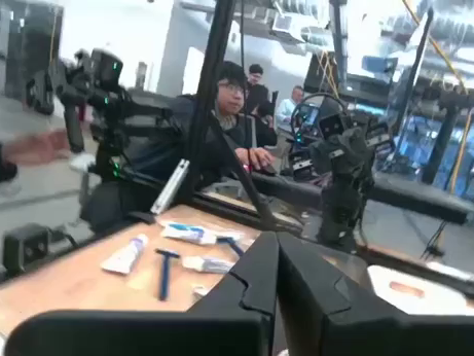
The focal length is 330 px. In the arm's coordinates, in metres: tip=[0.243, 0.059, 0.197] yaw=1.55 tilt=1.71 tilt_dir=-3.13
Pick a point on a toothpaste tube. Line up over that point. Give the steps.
Toothpaste tube: at (120, 262)
Going straight down, the gripper lands: below the picture
Error right in the picture ≈ -0.153 m
Error up in the picture ≈ 0.338 m
Picture right, in the arm's axes = (cos(yaw), sin(yaw)) = (cos(1.55), sin(1.55)) = (0.021, 1.000)
Picture up, in the arm's axes = (-sin(yaw), cos(yaw)) = (-1.000, 0.021)
Move = error right × picture right + error up × picture up = -0.153 × (0.021, 1.000) + 0.338 × (-1.000, 0.021) = (-0.341, -0.146) m
Goal = tip + move = (0.243, 0.059) + (-0.341, -0.146) = (-0.098, -0.087) m
Distance to move = √((-0.341)² + (-0.146)²) = 0.371 m
Lined up already (within 0.02 m)? 0.371 ≥ 0.02, so no
